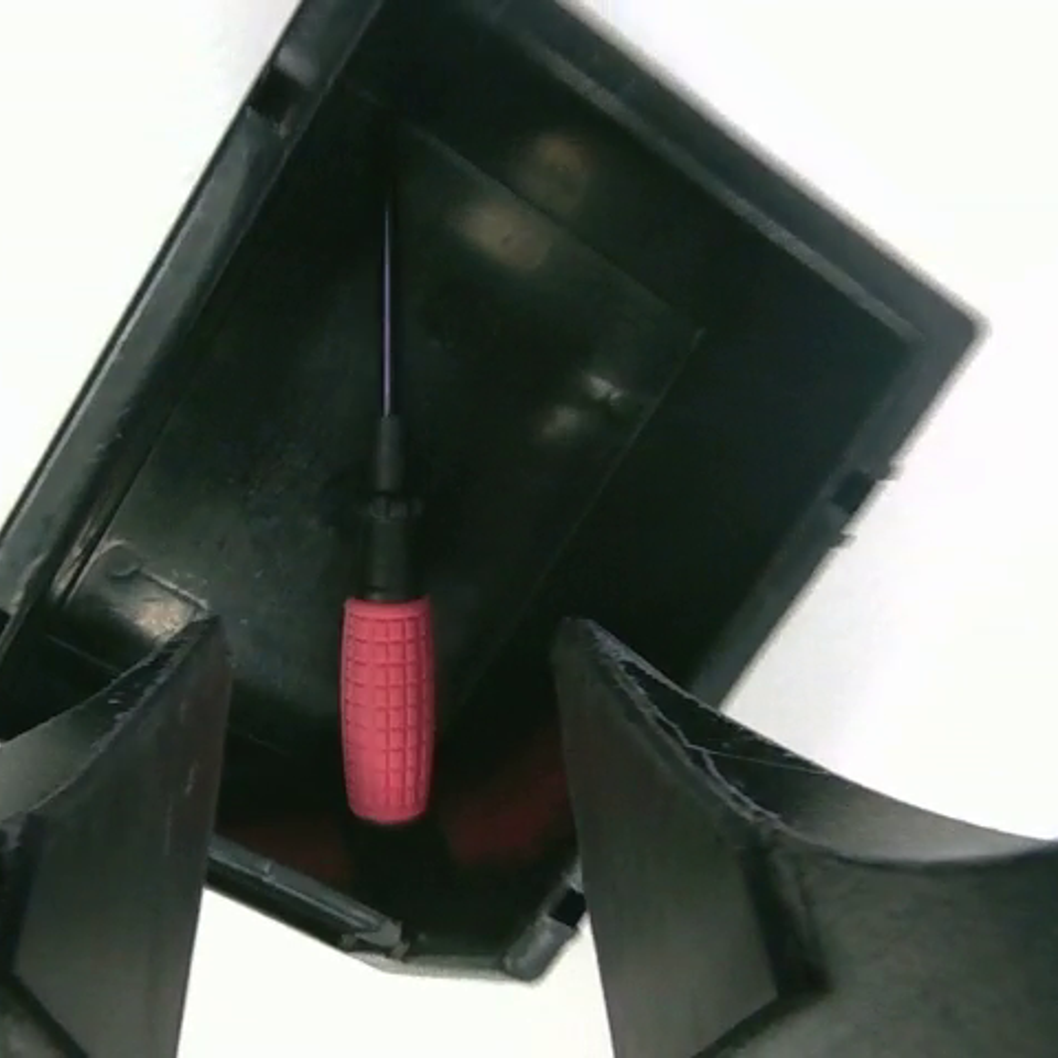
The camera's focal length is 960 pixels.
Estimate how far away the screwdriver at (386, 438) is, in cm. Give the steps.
Actual size ≈ 14.2 cm
Opposite edges: (386, 203), (386, 823)
Size in pixels = 823 - 203 = 620 px
Distance = focal length × actual size / size in pixels = 960 × 14.2 / 620 = 22.0 cm
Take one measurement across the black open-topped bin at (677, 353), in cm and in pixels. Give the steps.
Actual size ≈ 17.5 cm
Opposite edges: (215, 887), (680, 99)
Size in pixels = √((680 - 215)² + (887 - 99)²) = 915 px
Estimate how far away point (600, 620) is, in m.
0.209
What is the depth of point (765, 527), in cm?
17.3
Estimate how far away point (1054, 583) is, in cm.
26.5
